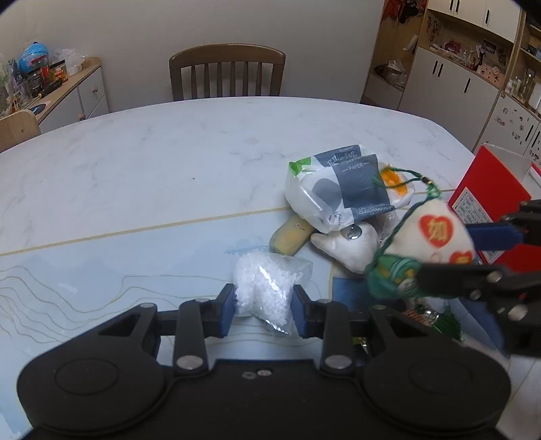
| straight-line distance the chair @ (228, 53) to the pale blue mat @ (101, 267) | 92.0 centimetres |
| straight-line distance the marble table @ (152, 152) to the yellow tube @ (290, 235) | 21.7 centimetres |
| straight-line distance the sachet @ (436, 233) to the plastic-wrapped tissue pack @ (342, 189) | 9.7 centimetres |
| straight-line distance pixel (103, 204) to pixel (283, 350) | 22.8 centimetres |
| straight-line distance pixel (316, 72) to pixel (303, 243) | 115.1 centimetres |
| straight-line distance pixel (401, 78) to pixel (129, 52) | 253.4 centimetres |
